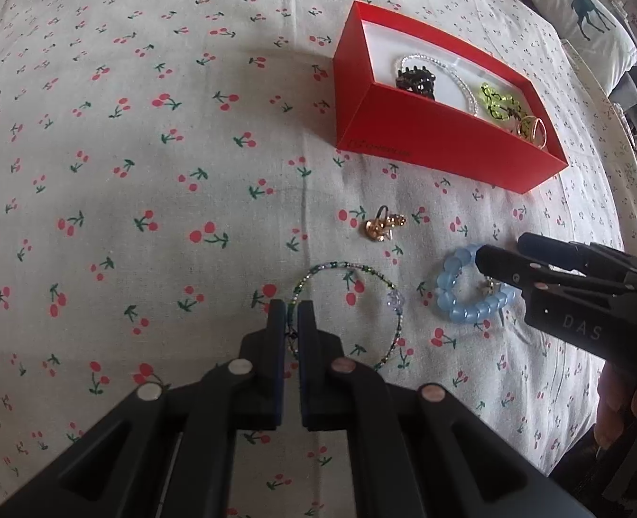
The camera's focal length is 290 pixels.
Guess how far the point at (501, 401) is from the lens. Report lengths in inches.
about 6.0 inches
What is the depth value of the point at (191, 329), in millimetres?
about 120 millimetres
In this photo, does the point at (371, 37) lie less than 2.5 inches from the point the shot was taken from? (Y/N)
N
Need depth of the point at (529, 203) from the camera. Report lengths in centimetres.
about 20.2 centimetres
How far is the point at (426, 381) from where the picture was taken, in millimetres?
about 144 millimetres
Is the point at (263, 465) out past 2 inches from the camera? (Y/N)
Y
